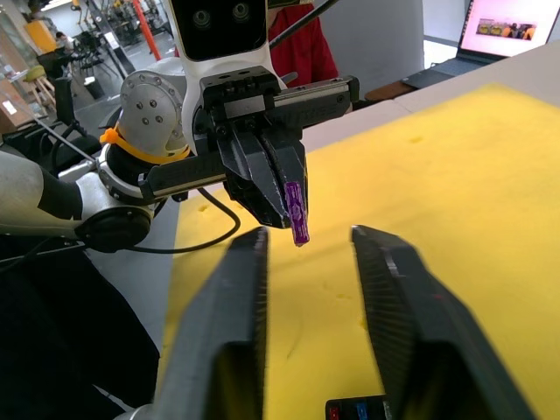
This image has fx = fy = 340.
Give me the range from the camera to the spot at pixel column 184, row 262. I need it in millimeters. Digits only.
397
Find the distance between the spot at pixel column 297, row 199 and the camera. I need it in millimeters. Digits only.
105
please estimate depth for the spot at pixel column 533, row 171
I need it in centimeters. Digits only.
33.7
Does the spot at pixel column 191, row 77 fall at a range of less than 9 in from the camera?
yes
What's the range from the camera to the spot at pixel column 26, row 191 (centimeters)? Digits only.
26.6
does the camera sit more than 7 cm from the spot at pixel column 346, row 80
yes
